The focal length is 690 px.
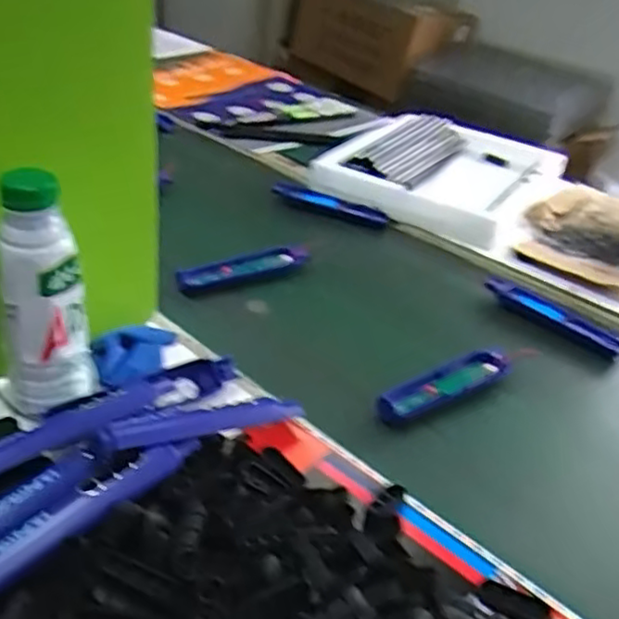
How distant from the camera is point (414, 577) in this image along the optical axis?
428mm

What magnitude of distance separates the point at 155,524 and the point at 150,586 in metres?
0.04

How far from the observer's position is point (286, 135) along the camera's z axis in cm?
127.4

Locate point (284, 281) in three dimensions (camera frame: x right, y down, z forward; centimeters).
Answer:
(-2.9, -3.4, 81.5)

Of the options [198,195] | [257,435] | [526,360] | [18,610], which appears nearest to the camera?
[18,610]

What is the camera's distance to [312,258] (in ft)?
2.79

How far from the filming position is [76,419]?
510 mm

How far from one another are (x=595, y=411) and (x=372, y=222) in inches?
16.51

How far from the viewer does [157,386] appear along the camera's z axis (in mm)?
573

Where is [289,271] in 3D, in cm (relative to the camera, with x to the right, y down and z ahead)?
(-2.4, -4.6, 82.8)

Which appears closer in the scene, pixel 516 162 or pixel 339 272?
pixel 339 272

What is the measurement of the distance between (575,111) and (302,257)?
2.10 m

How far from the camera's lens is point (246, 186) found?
40.73 inches

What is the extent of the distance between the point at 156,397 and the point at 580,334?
19.39 inches

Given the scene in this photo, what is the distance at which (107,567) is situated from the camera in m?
0.40

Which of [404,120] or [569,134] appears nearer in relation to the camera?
[404,120]

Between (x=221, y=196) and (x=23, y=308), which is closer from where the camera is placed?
(x=23, y=308)

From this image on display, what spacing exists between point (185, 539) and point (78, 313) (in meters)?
0.21

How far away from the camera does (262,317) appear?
2.499 feet

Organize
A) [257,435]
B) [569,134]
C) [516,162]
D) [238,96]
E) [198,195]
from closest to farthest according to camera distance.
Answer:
[257,435] < [198,195] < [516,162] < [238,96] < [569,134]

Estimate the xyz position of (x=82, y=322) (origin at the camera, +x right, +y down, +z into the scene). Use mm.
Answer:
(-180, 10, 538)

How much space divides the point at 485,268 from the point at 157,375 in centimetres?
48.5

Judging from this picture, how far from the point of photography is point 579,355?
77.3cm
